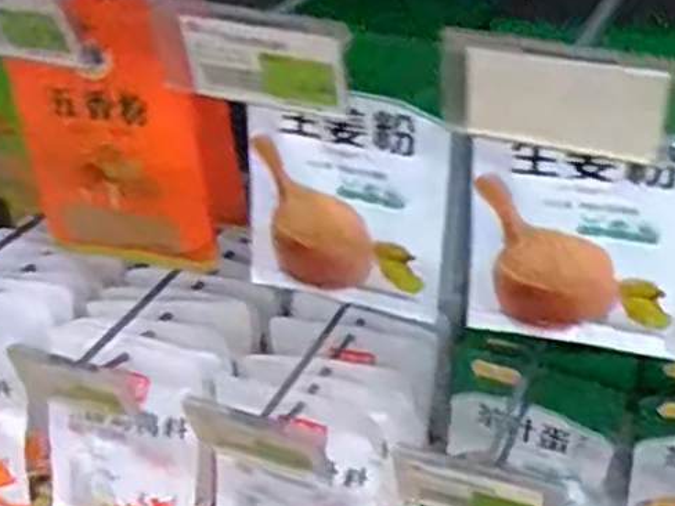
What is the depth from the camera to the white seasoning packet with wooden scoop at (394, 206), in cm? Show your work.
Edges: (352, 92), (352, 304)
Real size across the line of sight ≈ 12.8 cm
Size in pixels = 304 − 92 = 212 px
Focal length ≈ 900 px
Depth = focal length × real size / size in pixels = 900 × 12.8 / 212 = 54.3 cm
